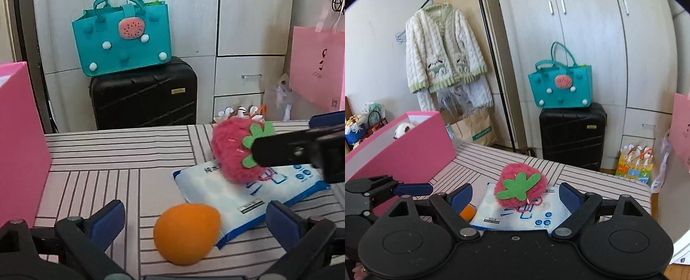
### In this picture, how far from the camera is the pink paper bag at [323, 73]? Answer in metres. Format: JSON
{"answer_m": 0.745}

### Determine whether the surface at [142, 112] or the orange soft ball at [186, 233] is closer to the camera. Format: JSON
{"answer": "orange soft ball at [186, 233]"}

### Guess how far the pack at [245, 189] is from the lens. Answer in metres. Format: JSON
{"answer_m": 0.212}

